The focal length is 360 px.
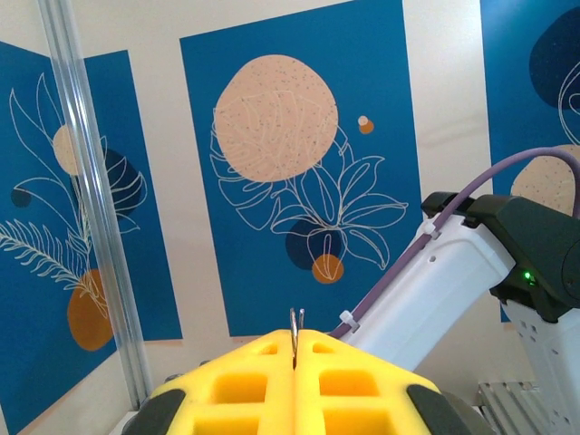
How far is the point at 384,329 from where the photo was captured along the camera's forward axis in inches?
10.40

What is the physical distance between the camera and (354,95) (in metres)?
0.65

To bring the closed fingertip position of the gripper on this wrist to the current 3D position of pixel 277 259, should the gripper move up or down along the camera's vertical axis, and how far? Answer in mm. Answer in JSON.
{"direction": "down", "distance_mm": 52}

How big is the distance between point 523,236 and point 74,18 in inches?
34.09

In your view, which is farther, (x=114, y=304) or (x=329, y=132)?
(x=114, y=304)

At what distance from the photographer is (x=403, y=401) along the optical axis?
60 mm

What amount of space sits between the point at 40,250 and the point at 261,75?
50.7 cm

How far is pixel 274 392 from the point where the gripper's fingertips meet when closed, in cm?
3.0

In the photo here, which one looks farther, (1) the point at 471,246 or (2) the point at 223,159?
(2) the point at 223,159

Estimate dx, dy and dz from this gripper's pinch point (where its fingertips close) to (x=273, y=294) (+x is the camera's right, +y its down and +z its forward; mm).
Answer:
(-37, 127, 645)

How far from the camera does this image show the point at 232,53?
674 mm

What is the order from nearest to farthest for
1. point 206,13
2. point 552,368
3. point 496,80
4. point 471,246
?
1. point 471,246
2. point 552,368
3. point 496,80
4. point 206,13

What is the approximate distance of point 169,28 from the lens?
0.69 metres

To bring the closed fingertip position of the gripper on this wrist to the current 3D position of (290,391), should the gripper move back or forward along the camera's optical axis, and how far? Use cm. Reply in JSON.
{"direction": "back", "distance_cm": 2.9}

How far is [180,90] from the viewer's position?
27.65 inches

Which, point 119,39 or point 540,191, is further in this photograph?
point 119,39

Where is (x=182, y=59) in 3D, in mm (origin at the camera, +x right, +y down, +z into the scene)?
(-211, -308, 692)

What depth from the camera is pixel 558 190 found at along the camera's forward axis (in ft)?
2.02

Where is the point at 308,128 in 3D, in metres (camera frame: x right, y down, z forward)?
(0.034, -0.167, 0.673)

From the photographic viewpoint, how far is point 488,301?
667mm

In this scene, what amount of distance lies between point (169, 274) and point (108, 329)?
0.584ft

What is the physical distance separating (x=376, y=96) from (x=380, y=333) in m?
0.49

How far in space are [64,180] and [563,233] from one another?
0.78 m

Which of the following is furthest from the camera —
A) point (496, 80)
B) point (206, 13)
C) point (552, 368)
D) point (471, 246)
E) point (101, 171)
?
point (101, 171)

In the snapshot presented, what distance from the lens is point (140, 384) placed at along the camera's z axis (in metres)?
0.80

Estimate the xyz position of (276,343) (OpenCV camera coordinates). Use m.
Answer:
(-0.003, 0.029, 0.083)

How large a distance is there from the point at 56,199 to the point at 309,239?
48.7 centimetres
